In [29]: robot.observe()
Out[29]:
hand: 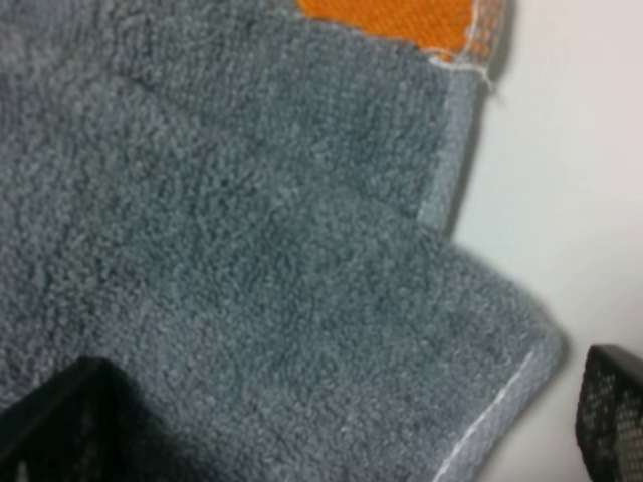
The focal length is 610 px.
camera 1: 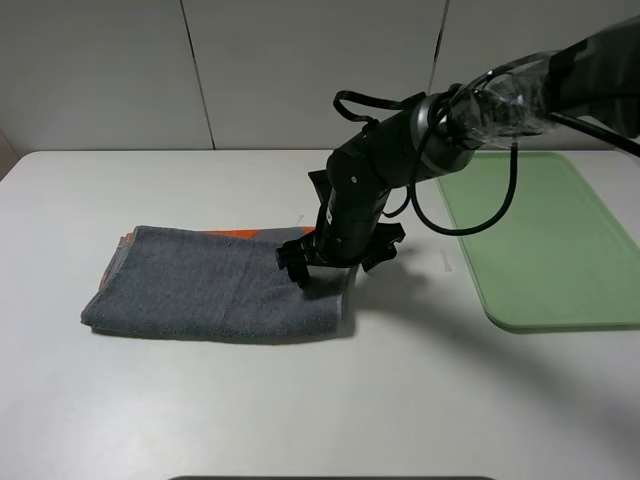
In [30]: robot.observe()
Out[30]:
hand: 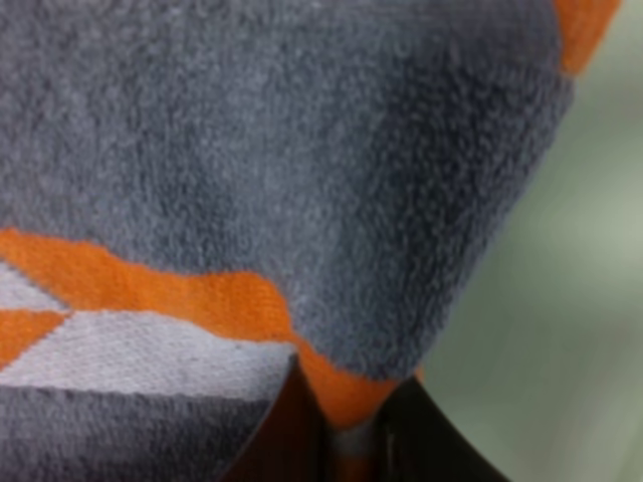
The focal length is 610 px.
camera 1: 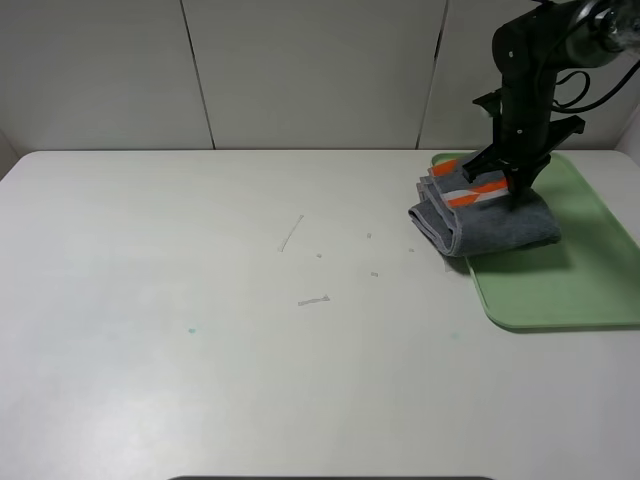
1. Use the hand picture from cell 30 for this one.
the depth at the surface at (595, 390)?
22.6 cm
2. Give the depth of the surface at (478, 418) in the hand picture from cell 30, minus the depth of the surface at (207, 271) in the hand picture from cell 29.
10.4 cm
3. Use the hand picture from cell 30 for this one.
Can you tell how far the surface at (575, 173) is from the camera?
18.5 cm
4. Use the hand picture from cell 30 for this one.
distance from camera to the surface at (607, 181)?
19.1 cm
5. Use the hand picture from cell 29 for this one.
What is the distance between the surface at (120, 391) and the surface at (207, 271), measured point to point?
2.7 cm
